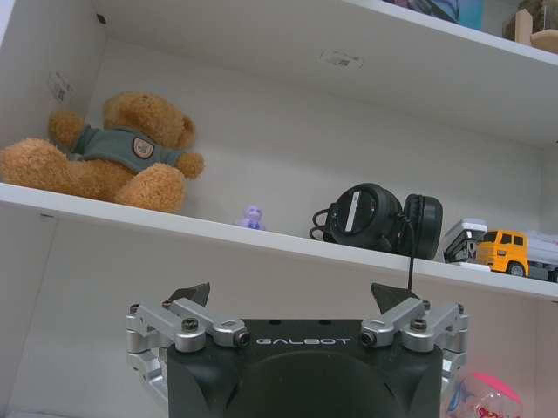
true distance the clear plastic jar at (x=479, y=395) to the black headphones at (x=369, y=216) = 43.5 centimetres
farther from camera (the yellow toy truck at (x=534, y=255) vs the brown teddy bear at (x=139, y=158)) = The yellow toy truck
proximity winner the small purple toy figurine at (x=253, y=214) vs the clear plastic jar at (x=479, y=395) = The small purple toy figurine
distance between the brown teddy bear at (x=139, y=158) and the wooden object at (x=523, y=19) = 70.8 centimetres
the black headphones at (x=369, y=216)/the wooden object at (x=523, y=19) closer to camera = The black headphones
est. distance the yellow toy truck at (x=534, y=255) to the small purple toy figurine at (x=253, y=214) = 50.5 centimetres
